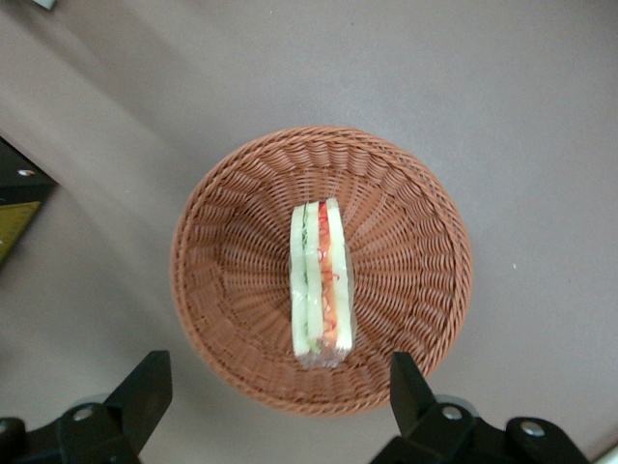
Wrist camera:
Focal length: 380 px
Input: Teleop here, how wide is the basket so I can set the jaws (inches)?
Output: 11.5 inches
